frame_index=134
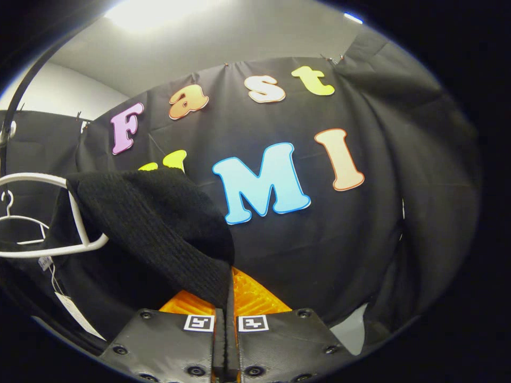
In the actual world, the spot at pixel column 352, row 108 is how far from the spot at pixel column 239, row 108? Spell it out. Sixty centimetres
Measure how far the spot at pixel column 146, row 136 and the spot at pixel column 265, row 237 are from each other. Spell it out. Eighty centimetres
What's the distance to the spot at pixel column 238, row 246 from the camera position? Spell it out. Fifty-nine centimetres
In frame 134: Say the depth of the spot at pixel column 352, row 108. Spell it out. Sixty-nine centimetres
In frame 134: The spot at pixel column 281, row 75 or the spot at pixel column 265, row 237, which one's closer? The spot at pixel column 265, row 237
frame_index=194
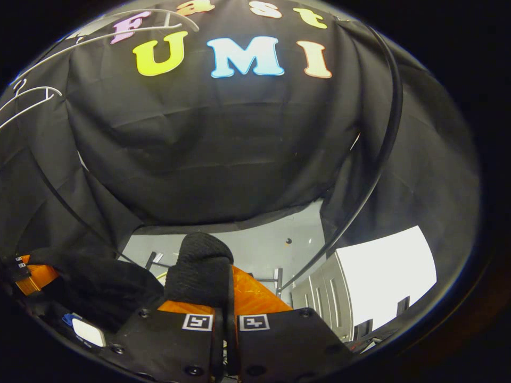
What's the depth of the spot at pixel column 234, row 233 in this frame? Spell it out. One hundred twenty centimetres
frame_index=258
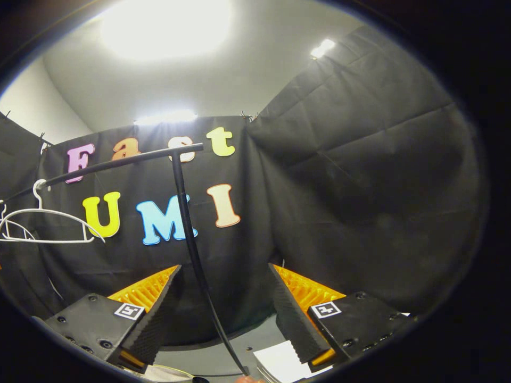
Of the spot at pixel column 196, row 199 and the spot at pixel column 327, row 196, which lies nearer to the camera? The spot at pixel column 327, row 196
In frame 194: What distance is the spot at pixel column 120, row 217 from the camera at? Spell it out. Ninety-six centimetres
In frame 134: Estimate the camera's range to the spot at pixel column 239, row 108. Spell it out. Seventy centimetres
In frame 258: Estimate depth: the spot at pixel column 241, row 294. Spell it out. Ninety-four centimetres
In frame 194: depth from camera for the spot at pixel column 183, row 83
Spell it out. Fifty-six centimetres
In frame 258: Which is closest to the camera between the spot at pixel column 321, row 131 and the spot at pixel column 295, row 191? The spot at pixel column 321, row 131
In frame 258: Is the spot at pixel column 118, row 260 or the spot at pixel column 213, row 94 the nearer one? The spot at pixel column 118, row 260
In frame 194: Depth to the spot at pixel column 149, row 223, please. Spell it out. One hundred eleven centimetres
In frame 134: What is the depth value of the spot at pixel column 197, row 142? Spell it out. Sixty-nine centimetres
